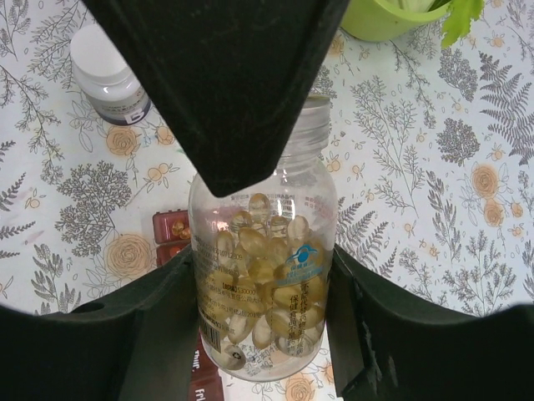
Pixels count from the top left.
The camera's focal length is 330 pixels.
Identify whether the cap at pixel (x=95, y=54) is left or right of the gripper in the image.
left

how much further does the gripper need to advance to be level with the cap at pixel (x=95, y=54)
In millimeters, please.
approx. 138 mm

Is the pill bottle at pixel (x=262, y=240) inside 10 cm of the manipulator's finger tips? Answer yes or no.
yes

